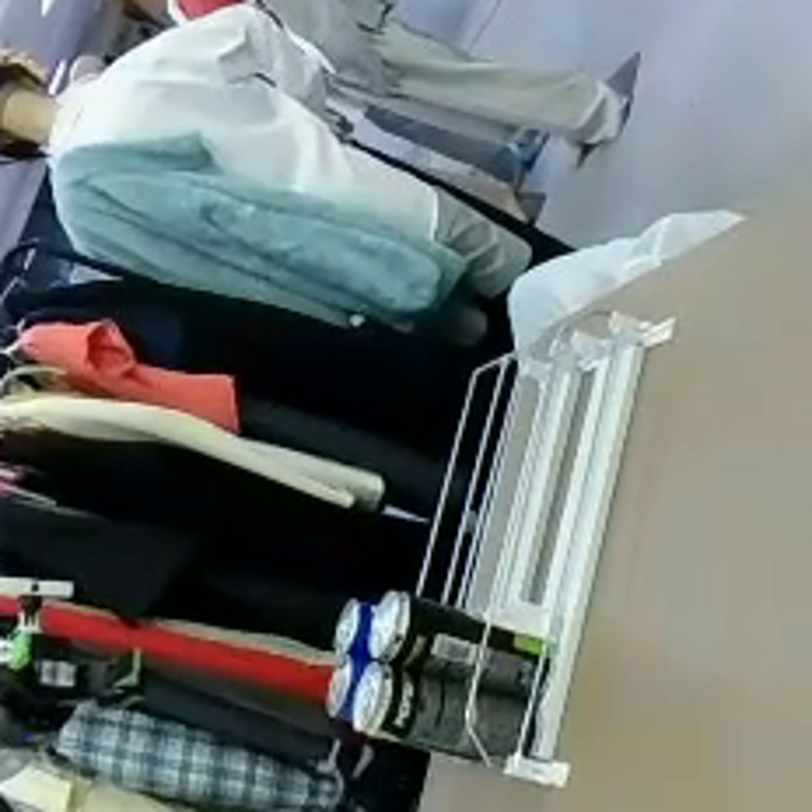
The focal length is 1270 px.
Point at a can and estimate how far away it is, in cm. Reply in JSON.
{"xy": [418, 635], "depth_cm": 93.5}
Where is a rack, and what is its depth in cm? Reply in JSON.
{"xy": [544, 428], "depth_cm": 115.0}
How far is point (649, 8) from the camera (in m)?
3.785
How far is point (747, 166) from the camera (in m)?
2.835
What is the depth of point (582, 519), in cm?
101.3
